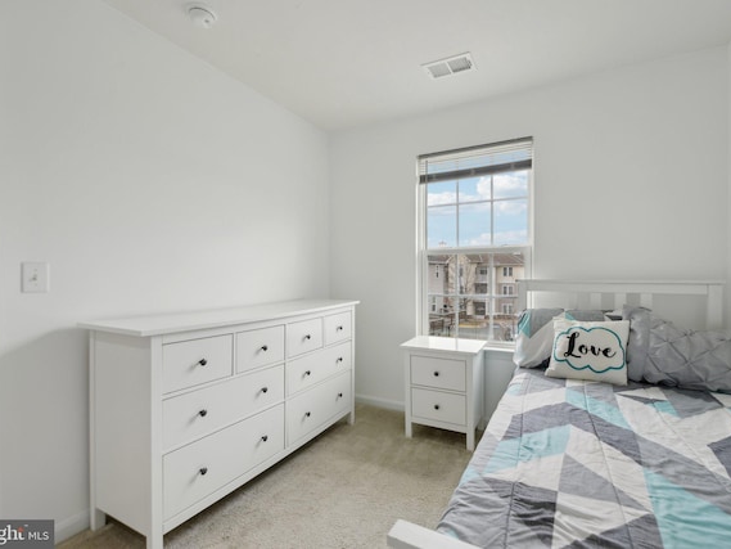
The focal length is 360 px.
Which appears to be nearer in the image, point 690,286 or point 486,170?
point 690,286

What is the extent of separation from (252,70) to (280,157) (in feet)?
2.11

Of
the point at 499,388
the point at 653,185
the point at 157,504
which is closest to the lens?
the point at 157,504

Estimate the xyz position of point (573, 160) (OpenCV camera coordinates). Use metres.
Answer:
(1.40, -0.77, 2.38)

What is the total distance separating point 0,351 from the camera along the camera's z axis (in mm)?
1452

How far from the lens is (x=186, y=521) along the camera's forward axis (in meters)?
1.72

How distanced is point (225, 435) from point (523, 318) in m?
1.80

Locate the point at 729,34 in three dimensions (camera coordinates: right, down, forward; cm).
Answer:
(197, -130, 189)

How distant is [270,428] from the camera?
202cm

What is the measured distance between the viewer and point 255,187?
2.61 meters

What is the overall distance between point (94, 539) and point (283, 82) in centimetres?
268

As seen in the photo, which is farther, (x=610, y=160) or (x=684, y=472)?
(x=610, y=160)

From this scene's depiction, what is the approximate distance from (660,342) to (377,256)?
1.99 meters

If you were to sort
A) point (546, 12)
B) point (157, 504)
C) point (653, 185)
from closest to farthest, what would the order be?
point (157, 504)
point (546, 12)
point (653, 185)

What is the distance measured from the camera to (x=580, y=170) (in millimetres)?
2364

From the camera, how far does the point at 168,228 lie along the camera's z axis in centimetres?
205

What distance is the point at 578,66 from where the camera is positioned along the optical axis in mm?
2226

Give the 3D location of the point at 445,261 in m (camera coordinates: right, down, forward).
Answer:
(0.65, -0.11, 2.93)

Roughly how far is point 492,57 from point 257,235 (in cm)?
190

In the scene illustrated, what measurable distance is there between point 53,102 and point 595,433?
2.53 m

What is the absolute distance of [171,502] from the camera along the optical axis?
5.03 feet

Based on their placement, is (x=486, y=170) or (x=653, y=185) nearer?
(x=653, y=185)

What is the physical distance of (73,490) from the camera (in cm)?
167
